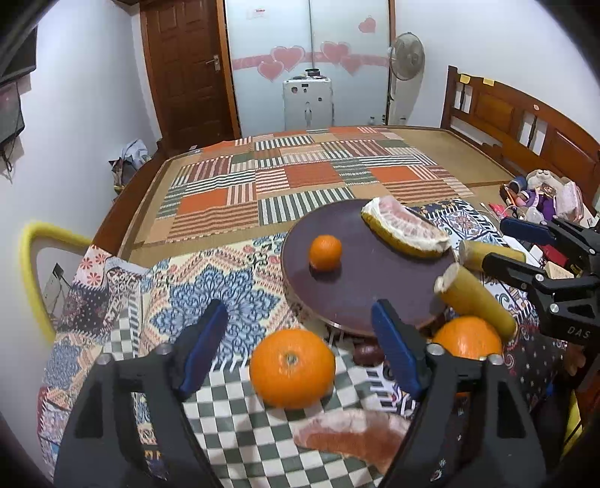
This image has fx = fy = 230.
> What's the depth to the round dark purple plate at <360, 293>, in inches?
8.6
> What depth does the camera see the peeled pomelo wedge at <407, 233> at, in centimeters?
23.8
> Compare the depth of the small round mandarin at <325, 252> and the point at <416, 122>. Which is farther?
point at <416, 122>
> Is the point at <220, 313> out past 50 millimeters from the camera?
Yes
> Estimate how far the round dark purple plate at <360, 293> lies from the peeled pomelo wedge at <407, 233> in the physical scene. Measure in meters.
0.087
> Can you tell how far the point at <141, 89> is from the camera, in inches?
64.5
